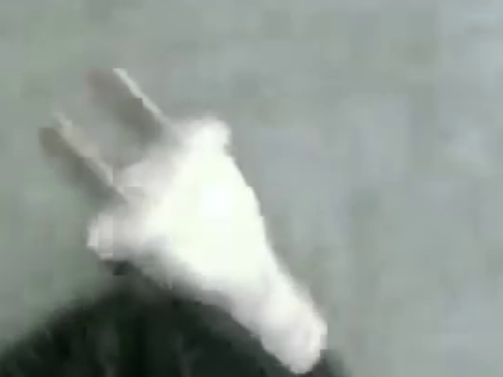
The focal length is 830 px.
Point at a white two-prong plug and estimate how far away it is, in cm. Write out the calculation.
Location: (184, 206)
Edges: (158, 286), (232, 156)
Size in the image = sqrt((232 - 158)**2 + (286 - 156)**2) = 150 px
Physical size ~ 2.0 cm
Depth = focal length * physical size / size in the image = 830 * 2.0 / 150 = 11.1 cm
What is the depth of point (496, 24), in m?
0.15
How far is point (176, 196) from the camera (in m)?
0.11
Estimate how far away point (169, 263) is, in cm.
11.0
